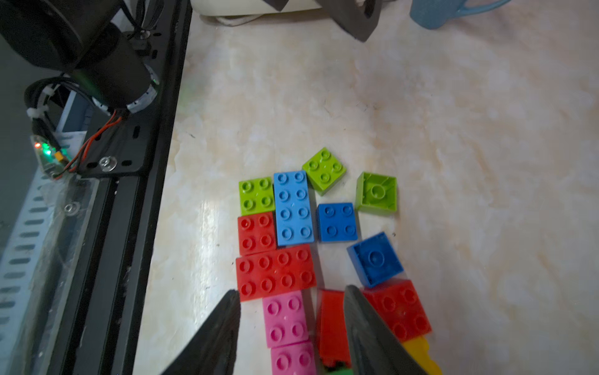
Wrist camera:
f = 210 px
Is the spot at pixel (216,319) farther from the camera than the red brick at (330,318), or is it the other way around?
The red brick at (330,318)
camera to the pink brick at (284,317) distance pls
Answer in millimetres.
162 millimetres
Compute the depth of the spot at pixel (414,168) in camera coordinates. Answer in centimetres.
22.7 centimetres
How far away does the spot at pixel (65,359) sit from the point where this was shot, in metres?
0.166 metres
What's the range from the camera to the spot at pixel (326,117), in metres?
0.250 metres
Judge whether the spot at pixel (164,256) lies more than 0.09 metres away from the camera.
Yes
